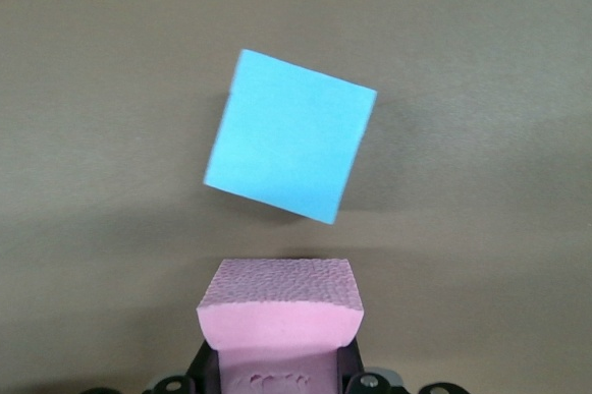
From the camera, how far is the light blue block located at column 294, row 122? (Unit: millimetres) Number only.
166
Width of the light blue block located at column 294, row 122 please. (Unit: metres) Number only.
0.058
